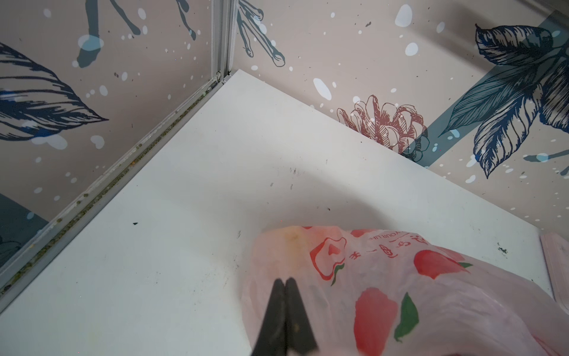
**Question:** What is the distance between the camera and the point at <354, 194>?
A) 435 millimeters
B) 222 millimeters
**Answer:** A)

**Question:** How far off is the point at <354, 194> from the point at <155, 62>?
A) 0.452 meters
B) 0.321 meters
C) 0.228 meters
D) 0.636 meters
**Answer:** A)

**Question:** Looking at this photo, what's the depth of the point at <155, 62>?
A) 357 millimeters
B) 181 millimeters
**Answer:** A)

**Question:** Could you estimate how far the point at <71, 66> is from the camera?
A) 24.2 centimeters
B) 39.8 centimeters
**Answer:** A)

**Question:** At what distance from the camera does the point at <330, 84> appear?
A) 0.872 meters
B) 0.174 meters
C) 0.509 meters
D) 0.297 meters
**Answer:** C)

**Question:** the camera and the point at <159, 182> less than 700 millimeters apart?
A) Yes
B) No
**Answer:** A)

